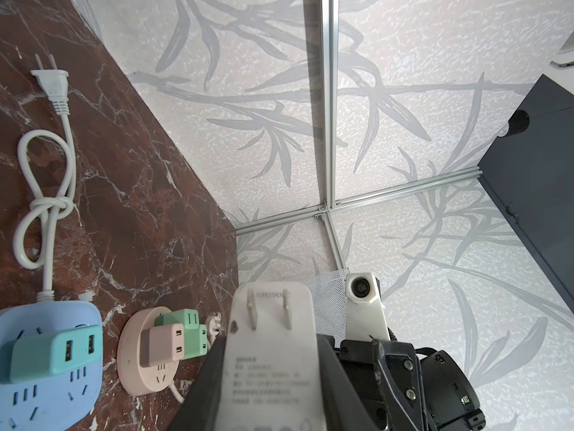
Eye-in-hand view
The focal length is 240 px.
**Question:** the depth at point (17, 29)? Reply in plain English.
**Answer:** 25.3 cm or so.

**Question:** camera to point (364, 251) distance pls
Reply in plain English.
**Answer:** 87.6 cm, roughly.

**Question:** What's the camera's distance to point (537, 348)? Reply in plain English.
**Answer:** It's 68.2 cm away.

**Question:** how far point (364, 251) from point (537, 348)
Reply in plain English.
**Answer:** roughly 49.5 cm

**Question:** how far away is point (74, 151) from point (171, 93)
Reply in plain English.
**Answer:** approx 28.7 cm

